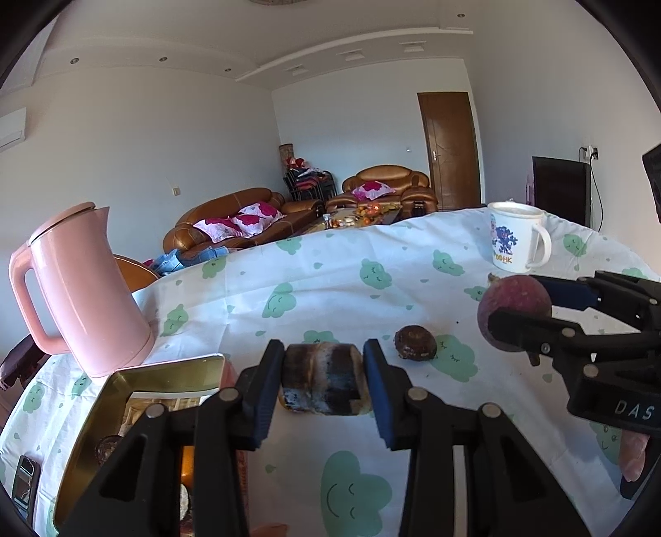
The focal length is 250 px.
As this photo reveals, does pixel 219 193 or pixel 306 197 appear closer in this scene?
pixel 219 193

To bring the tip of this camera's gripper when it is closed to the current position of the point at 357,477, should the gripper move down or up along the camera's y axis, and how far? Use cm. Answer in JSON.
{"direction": "down", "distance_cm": 9.1}

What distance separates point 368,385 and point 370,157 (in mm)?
4407

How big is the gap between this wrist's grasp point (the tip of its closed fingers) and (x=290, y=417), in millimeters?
94

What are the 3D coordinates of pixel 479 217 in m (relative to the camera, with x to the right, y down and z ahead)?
(0.303, -0.126, 0.411)

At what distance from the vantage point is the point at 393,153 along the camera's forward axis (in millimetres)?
3704

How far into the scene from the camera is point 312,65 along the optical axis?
9.780ft

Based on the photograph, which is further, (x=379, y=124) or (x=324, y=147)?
(x=324, y=147)

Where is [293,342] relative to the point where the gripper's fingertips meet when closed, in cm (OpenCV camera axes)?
(-3.2, 3.1, 14.3)

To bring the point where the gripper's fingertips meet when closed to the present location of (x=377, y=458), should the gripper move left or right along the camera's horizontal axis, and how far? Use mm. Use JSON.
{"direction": "right", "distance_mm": 37}

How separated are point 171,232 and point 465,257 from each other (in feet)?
8.74

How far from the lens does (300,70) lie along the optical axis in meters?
3.12

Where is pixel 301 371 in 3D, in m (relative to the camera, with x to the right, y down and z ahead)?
(-0.010, 0.039, 0.107)

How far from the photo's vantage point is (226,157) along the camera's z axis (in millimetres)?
3072

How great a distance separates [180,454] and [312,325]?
237 mm

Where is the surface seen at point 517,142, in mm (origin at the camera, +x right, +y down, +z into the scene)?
(2231, -1612, 1924)

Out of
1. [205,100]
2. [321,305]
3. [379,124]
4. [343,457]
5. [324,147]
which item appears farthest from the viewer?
[324,147]

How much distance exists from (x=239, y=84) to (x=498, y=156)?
4.14 metres

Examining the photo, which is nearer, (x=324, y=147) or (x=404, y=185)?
(x=404, y=185)

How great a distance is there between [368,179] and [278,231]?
188.7cm

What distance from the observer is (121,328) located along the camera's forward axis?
25.3 centimetres

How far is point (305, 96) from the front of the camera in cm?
366.9

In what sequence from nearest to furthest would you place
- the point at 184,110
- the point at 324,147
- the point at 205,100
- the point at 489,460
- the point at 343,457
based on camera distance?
the point at 489,460 < the point at 343,457 < the point at 184,110 < the point at 205,100 < the point at 324,147

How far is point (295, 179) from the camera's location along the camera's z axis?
13.108 ft

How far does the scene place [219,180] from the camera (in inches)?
118.58

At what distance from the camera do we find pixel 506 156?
7.623ft

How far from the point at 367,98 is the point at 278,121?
1720 mm
